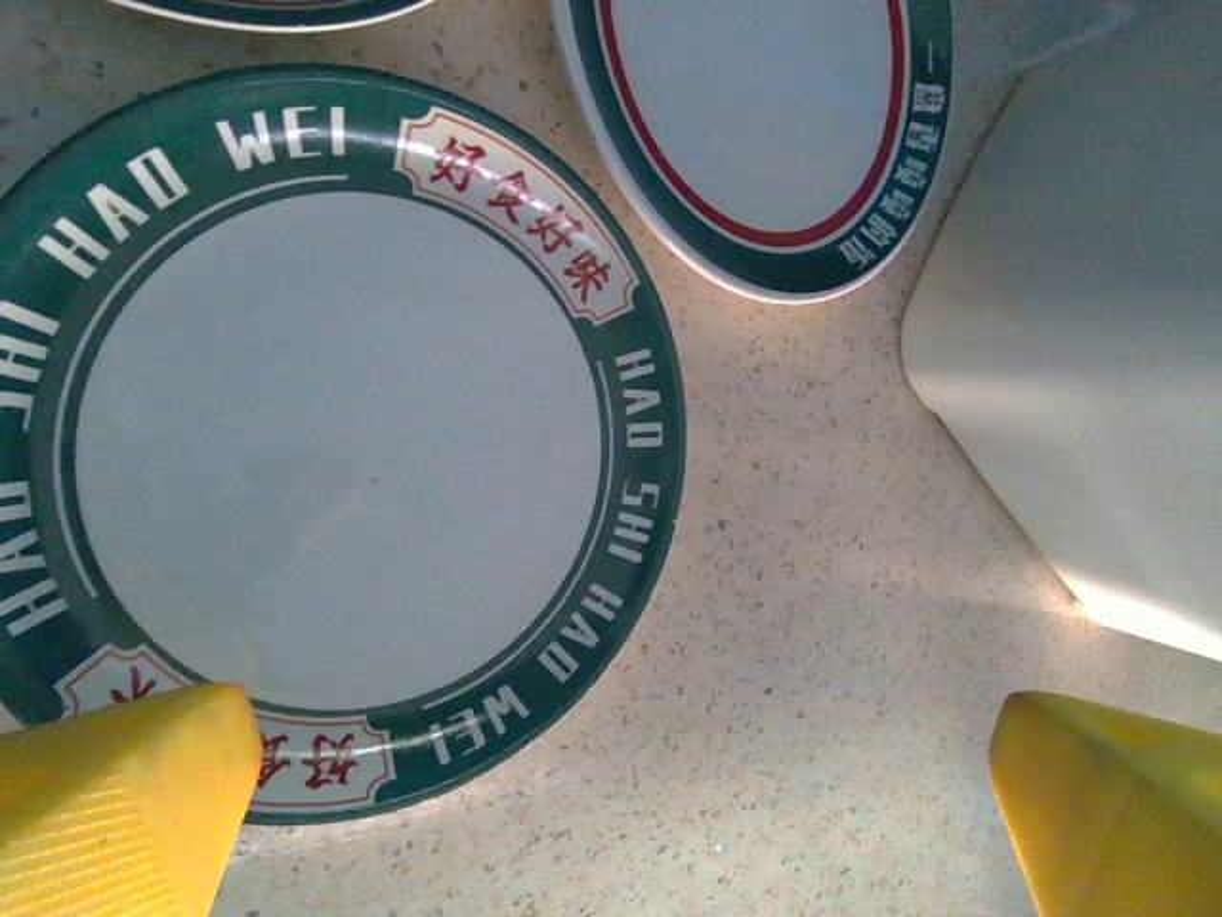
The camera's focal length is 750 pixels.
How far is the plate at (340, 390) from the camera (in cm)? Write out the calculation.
Physical size ≈ 17.7 cm
Edge pixels: (341, 67), (341, 818)
Size in pixels = 818 - 67 = 751 px
Depth = focal length × physical size / size in pixels = 750 × 17.7 / 751 = 17.7 cm
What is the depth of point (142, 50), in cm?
16.0
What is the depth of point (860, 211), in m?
0.278
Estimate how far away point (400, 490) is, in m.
0.197
